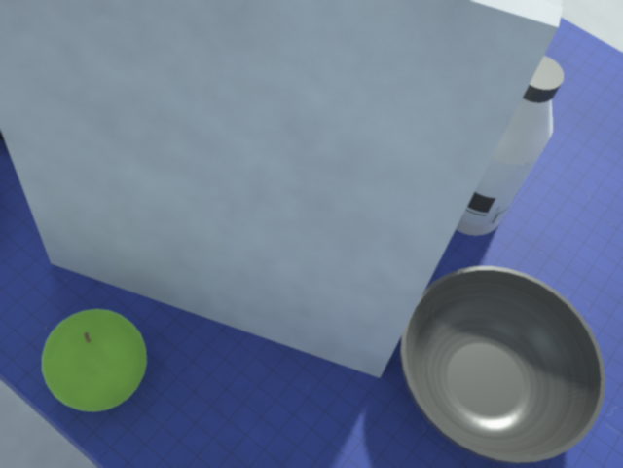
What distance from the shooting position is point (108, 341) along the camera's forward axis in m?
0.462

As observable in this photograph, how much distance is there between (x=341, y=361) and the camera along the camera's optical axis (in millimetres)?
528

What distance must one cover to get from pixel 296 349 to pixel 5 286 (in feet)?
0.691

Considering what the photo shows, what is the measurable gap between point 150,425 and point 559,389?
279 mm

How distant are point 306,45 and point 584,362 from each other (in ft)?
1.096

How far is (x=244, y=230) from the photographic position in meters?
0.426

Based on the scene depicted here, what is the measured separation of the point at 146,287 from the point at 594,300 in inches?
13.26

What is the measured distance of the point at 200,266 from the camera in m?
0.479

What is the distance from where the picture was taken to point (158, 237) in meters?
0.465

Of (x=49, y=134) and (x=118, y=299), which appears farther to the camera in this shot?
(x=118, y=299)

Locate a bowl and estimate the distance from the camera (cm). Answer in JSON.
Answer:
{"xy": [502, 365], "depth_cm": 54.1}

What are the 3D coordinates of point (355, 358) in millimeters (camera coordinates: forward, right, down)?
(517, 30, 85)

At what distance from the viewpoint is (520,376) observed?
53.8 centimetres

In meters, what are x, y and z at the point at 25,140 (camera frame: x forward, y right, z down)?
(0.422, -0.159, -0.052)

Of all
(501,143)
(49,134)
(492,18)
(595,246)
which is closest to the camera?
(492,18)

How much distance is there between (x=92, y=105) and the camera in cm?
37.5

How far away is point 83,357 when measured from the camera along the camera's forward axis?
0.455 meters
